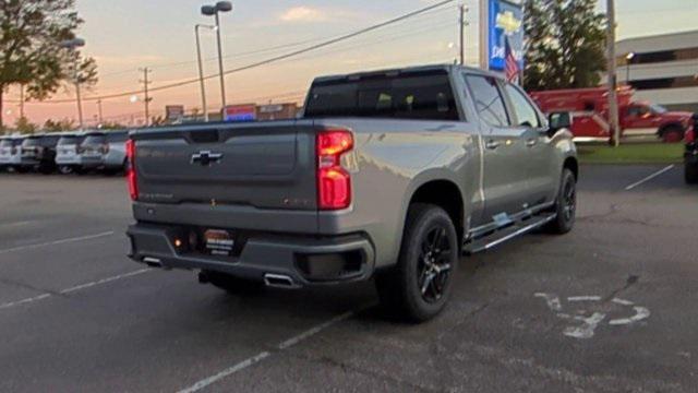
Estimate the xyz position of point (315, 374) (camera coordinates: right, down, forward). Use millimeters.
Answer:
(-211, 1131, 4090)

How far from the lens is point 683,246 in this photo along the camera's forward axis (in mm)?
7500

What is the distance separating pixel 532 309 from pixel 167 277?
12.4 ft

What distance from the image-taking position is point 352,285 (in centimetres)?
622

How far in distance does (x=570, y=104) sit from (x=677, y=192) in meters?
20.1

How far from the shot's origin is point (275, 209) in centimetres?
430

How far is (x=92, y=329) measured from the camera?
5.20 metres

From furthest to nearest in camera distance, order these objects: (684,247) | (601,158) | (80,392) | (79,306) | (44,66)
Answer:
(44,66), (601,158), (684,247), (79,306), (80,392)

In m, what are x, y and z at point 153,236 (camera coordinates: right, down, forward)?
(-1.49, 0.30, 4.92)

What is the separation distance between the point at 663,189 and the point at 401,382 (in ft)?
36.3

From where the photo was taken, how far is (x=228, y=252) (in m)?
4.58

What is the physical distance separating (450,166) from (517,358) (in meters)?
1.66

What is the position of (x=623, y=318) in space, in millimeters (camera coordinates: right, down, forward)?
(2117, 938, 4977)

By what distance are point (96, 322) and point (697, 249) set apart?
6359 mm

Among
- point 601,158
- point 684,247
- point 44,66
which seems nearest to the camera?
point 684,247

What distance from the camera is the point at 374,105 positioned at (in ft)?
20.9

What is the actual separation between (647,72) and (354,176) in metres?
80.3

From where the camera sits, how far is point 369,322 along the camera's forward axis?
5062 millimetres

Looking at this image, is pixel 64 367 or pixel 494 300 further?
pixel 494 300

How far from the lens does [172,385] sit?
398 centimetres

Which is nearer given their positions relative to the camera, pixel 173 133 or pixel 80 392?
pixel 80 392

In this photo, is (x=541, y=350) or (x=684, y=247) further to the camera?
(x=684, y=247)

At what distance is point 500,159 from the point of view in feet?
20.2
